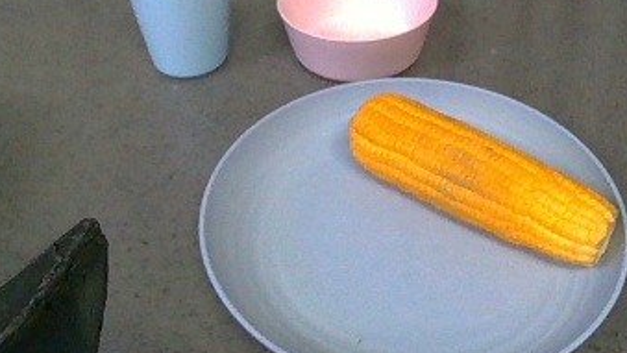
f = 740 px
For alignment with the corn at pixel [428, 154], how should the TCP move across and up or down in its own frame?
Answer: 1.4 in right; 6.8 in down.
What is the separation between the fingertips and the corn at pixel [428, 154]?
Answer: 12.1 in.
